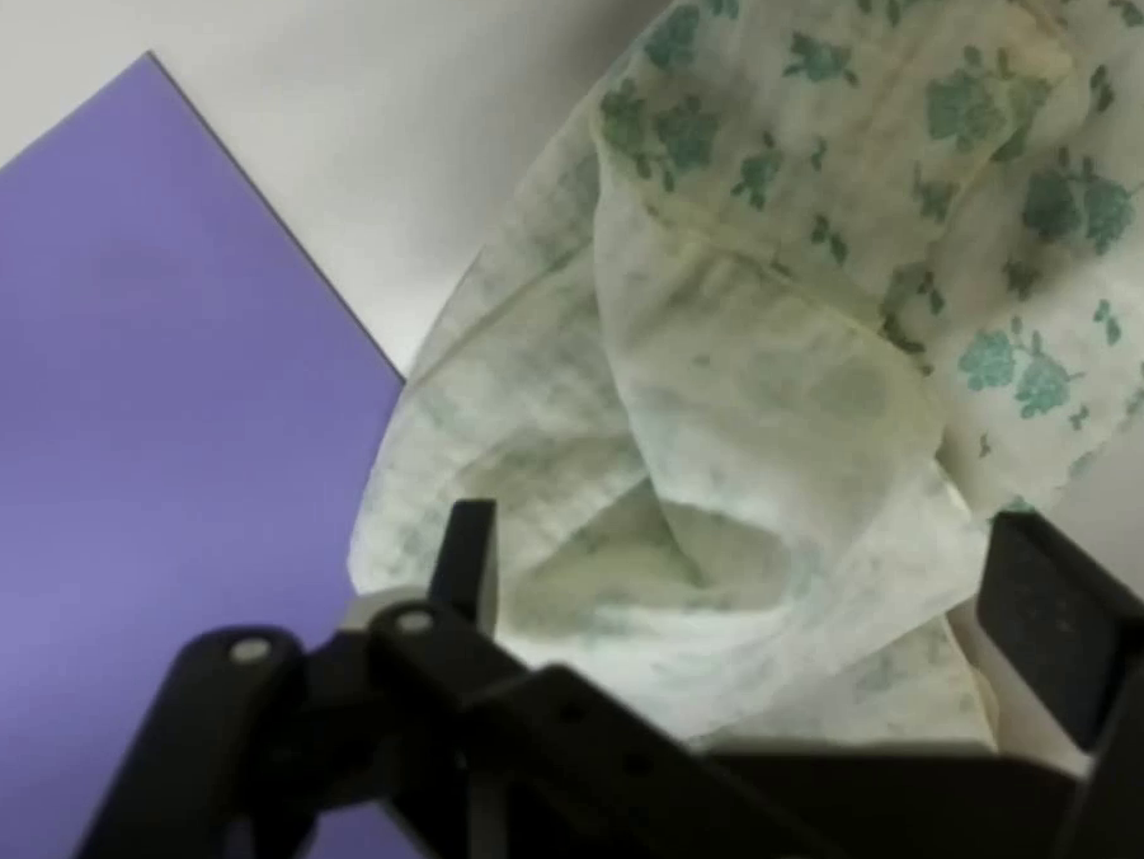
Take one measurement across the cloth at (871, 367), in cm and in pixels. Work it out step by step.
Actual size: about 14.8 cm
Endpoints: (531, 170), (1067, 480)
Apparent size = sqrt((1067 - 531)^2 + (480 - 170)^2) = 619 px
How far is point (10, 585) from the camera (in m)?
0.24
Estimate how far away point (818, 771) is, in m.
0.09
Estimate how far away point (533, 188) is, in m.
0.21
